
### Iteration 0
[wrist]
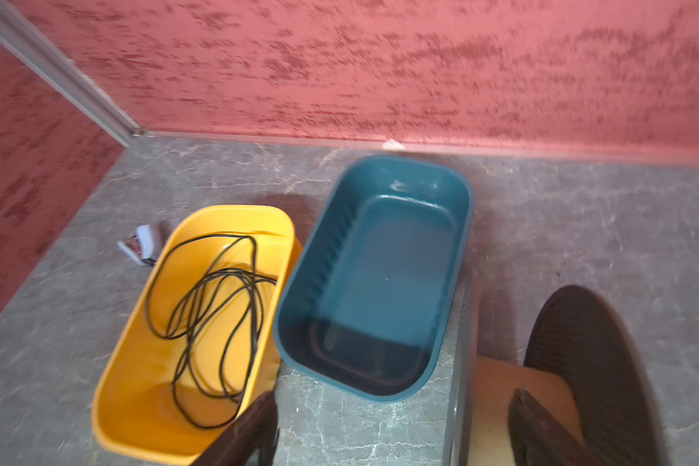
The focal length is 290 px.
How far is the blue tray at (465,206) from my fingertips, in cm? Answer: 25.9

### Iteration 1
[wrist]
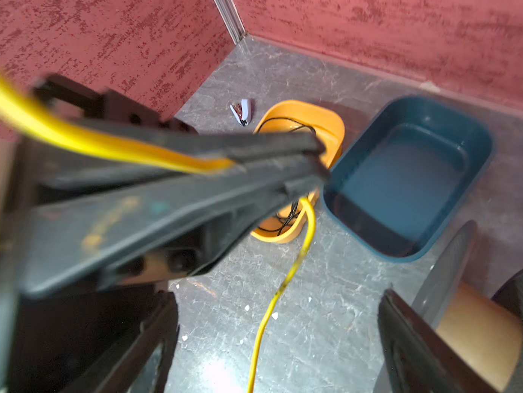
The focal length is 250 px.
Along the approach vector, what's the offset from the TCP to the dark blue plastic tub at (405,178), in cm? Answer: 30.7
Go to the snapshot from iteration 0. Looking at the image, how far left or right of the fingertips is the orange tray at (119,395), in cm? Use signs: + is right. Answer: -27.6

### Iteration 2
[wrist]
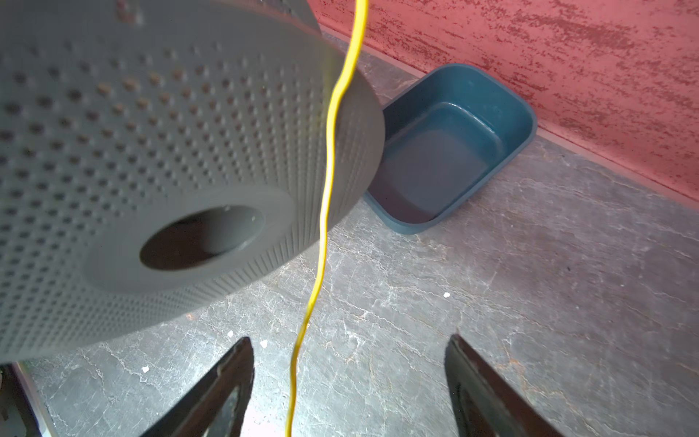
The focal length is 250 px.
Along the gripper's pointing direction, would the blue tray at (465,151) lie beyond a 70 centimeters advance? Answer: Nope.
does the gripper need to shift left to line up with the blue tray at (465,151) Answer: Nope.
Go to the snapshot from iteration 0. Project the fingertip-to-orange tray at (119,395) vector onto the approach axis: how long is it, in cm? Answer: 13.9

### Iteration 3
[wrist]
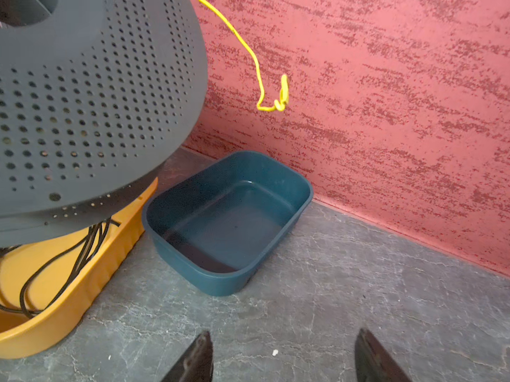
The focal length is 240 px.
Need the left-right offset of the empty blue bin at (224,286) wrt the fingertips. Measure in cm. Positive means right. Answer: -6.2
